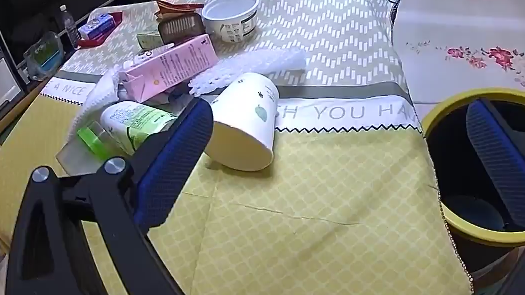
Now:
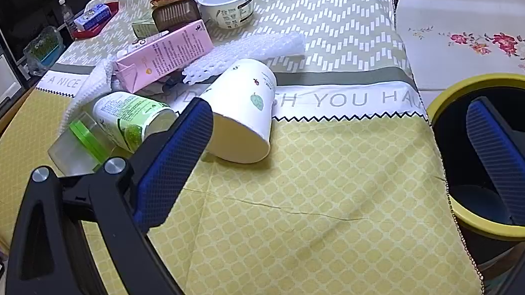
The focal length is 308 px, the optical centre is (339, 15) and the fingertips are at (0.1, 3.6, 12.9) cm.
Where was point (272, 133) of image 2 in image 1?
[275, 143]
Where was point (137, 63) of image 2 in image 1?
[145, 74]
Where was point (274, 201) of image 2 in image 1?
[277, 206]
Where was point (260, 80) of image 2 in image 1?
[264, 93]
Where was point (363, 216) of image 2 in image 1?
[360, 221]
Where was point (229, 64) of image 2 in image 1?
[234, 77]
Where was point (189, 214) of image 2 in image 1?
[195, 218]
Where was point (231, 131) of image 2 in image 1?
[236, 140]
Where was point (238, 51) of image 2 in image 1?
[242, 65]
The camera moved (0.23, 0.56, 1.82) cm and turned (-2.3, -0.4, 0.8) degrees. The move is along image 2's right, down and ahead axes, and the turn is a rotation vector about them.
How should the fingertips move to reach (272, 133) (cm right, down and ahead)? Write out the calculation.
Same point in image 1: (275, 143)
Lens distortion: too large to triangulate
Depth by eye ≈ 27.0 cm
Right of the camera ≈ -6.2 cm
Down from the camera ≈ 11.1 cm
From the fingertips = (right, down, depth) − fingertips = (-6.2, 11.1, 27.0) − (0.1, 3.6, 12.9) = (-6.3, 7.5, 14.1) cm
Between the fingers? no
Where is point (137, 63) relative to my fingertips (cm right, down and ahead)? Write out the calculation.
Same point in image 1: (145, 74)
Lens distortion: too large to triangulate
Depth by eye ≈ 26.8 cm
Right of the camera ≈ -21.0 cm
Down from the camera ≈ 4.9 cm
From the fingertips = (right, down, depth) − fingertips = (-21.0, 4.9, 26.8) − (0.1, 3.6, 12.9) = (-21.1, 1.3, 13.9) cm
Between the fingers? no
